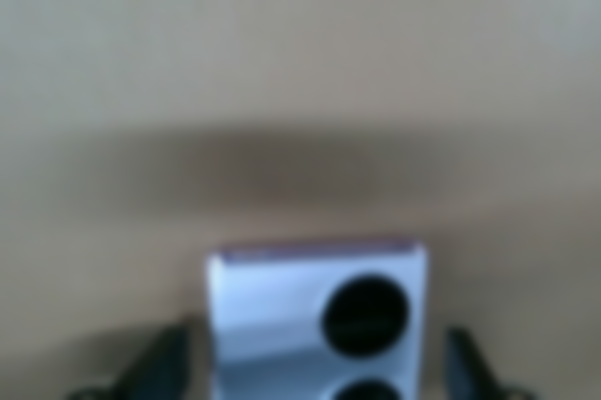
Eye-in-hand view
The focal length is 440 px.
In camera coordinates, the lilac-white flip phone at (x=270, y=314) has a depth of 14.6 cm.
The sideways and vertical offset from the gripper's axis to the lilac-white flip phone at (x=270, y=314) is 1.5 cm to the left and 1.6 cm up.
